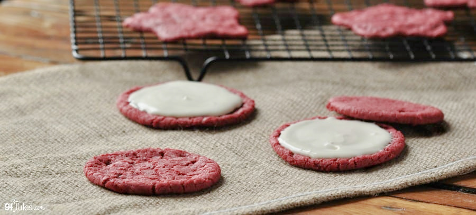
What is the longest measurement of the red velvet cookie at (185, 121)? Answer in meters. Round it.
0.07

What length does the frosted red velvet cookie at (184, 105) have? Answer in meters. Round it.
0.07

